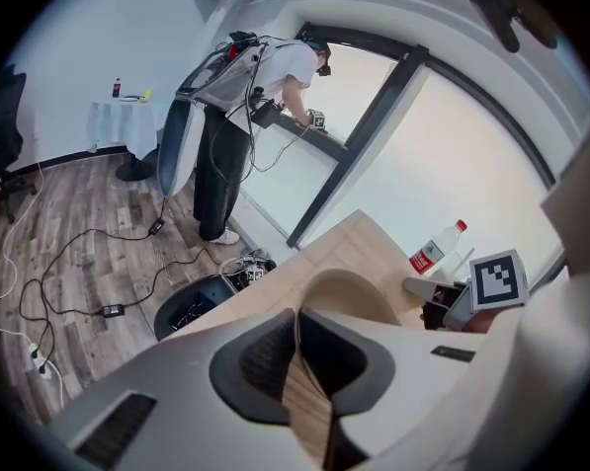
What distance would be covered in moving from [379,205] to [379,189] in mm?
106

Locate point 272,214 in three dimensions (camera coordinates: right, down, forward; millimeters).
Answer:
(-210, -192, 1351)

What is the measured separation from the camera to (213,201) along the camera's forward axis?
2.614 ft

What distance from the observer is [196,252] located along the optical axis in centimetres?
88.4

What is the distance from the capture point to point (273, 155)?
1.152m

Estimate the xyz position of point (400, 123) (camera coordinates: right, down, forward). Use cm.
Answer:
(62.5, -65.6, 63.8)

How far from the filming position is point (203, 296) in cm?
66.0

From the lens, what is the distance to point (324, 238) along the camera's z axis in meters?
0.298

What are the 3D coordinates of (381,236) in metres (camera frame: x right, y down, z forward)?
(0.327, 0.005, 0.513)

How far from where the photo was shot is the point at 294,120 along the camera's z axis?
913mm

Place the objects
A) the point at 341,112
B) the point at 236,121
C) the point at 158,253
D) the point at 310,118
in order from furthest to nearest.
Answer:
the point at 341,112
the point at 158,253
the point at 310,118
the point at 236,121

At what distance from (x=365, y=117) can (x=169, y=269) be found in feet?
4.736

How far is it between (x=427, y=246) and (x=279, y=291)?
426mm

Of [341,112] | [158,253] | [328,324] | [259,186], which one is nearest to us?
[328,324]

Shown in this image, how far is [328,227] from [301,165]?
0.510 meters

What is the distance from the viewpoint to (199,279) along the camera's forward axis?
2.196ft

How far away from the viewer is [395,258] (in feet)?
1.417

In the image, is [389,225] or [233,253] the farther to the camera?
[233,253]

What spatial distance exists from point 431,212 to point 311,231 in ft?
2.706

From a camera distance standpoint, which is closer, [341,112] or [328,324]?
[328,324]

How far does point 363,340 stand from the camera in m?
0.057

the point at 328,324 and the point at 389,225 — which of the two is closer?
the point at 328,324

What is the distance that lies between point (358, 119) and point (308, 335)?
128.0 cm
